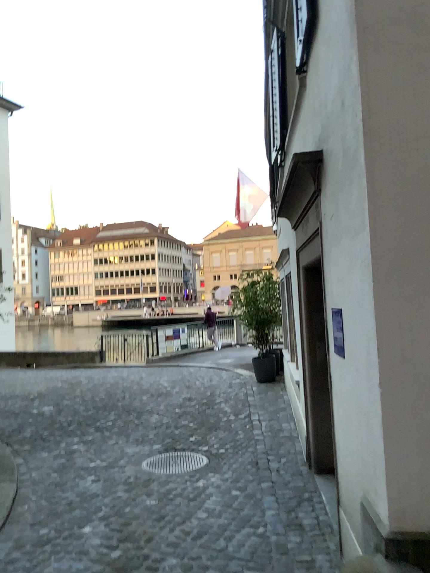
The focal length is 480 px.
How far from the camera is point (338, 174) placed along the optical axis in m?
2.52

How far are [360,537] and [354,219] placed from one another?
4.87ft

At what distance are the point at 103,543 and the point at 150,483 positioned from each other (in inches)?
39.6

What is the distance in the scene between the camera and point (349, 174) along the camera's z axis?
225cm

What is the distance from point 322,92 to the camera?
286 cm

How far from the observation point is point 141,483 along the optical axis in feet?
14.2

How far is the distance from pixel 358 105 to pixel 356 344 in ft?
3.60

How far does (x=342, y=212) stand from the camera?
7.93 ft

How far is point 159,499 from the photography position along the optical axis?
4.05 m

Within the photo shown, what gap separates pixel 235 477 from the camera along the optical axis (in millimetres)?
4496

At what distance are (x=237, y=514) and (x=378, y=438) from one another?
6.69 feet

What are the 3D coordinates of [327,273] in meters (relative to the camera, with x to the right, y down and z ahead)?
(0.71, -0.05, 2.99)

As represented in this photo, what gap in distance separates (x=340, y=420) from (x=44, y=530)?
243 cm

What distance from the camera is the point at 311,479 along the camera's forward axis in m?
4.44

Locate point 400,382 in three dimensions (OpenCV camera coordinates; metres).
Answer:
(0.76, 0.42, 1.95)

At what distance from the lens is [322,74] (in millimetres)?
2832

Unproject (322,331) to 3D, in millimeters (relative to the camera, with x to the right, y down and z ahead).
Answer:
(991, 466, 4352)

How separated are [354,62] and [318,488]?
11.6ft
